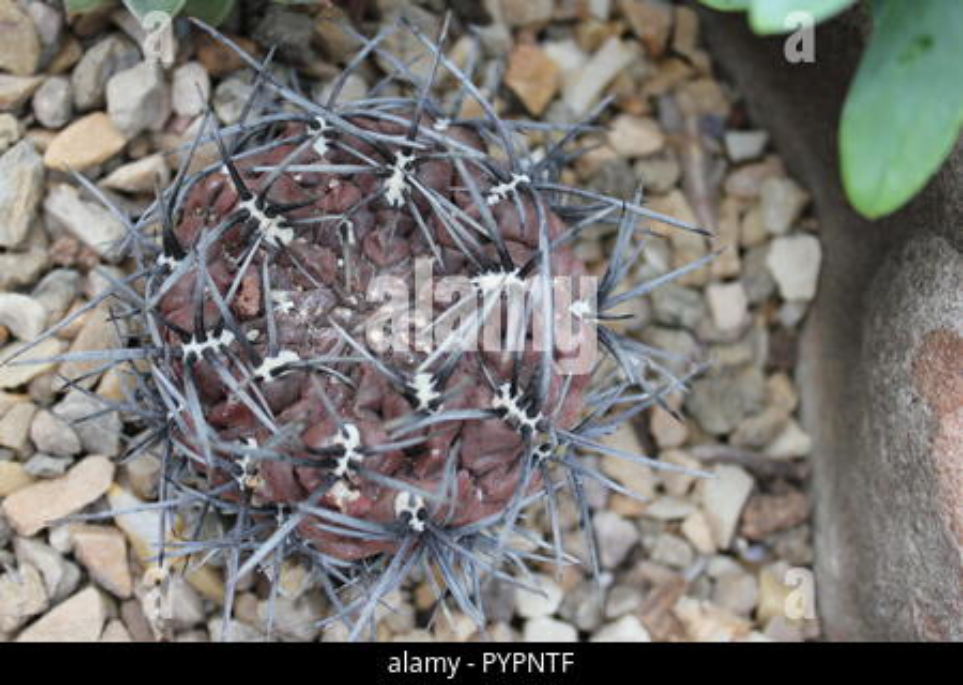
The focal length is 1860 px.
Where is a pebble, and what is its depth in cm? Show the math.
Pixel: (71, 619)
Endpoints: (18, 641), (105, 604)
Apparent span = sqrt((105 - 18)^2 + (641 - 604)^2) = 95 px
Actual span: about 2.0 cm
Distance = focal length * actual span / apparent span = 1860 * 2.0 / 95 = 39.2 cm
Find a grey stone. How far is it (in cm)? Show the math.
Pixel: (726, 399)
Endpoints: (692, 414), (765, 379)
Apparent span = sqrt((765 - 692)^2 + (414 - 379)^2) = 81 px
Actual span: about 1.9 cm
Distance = focal length * actual span / apparent span = 1860 * 1.9 / 81 = 43.6 cm
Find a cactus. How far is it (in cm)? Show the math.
Pixel: (352, 382)
Endpoints: (197, 22), (525, 581)
Apparent span = sqrt((525 - 197)^2 + (581 - 22)^2) = 648 px
Actual span: about 11.8 cm
Distance = focal length * actual span / apparent span = 1860 * 11.8 / 648 = 33.9 cm
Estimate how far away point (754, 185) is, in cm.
44.5
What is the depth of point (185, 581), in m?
0.40
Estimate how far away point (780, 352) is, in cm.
44.4
